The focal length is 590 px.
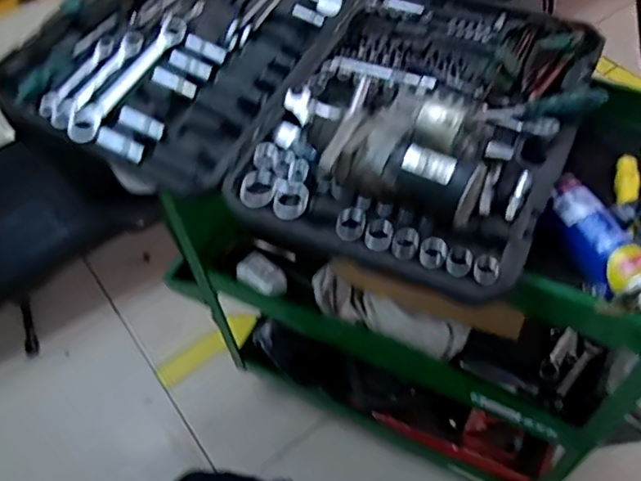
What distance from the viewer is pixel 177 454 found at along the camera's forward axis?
4.794 ft

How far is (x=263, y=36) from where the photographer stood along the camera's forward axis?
2.791 feet

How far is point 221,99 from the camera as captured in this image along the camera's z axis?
2.575 feet

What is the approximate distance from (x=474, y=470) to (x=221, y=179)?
0.856 metres

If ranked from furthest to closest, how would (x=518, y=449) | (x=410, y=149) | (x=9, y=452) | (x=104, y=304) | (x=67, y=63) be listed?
(x=104, y=304) > (x=9, y=452) > (x=518, y=449) > (x=67, y=63) > (x=410, y=149)

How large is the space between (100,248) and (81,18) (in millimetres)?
927

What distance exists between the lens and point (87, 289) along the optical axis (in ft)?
5.350

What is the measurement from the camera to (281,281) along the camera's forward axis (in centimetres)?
104.2

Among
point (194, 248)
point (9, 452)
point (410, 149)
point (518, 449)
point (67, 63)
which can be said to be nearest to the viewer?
point (410, 149)

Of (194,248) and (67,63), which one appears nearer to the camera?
(67,63)

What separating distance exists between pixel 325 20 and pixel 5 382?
3.995 feet

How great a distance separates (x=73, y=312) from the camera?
1.608 meters

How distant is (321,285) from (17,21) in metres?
1.621

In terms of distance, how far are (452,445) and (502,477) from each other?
0.110 m

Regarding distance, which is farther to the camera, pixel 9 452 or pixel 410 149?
pixel 9 452

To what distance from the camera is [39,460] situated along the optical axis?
57.37 inches

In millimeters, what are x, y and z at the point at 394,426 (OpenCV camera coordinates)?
(156, 392, 1254)

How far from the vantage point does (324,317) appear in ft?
3.324

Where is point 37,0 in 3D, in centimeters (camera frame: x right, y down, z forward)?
(-103.3, -87.5, 216.9)

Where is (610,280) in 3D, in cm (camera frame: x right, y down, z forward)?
(32.0, 4.4, 65.8)

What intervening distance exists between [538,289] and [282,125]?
14.04 inches

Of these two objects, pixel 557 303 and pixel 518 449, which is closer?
pixel 557 303

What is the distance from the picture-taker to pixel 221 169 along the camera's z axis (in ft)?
2.358
